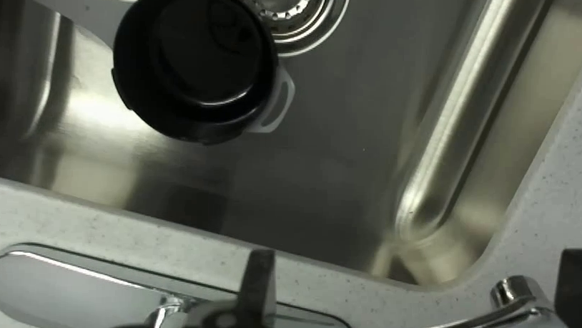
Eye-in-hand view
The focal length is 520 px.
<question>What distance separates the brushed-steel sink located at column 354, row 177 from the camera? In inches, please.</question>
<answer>Looks like 19.6 inches.</answer>
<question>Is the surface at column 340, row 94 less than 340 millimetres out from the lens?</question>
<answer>No</answer>
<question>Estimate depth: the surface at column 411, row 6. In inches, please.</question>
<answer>It's 17.8 inches away.</answer>
